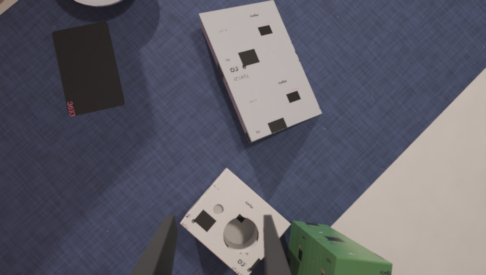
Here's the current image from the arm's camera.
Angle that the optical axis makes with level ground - 84 degrees
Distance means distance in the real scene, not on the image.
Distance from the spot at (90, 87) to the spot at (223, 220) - 186 mm
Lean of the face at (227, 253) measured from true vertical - 90 degrees
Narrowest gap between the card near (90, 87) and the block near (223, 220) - 116 mm
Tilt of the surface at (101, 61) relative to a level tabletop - 0 degrees
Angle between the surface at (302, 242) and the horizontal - 90 degrees
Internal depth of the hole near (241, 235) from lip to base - 30 mm
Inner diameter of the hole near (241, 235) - 28 mm
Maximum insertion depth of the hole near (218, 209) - 4 mm
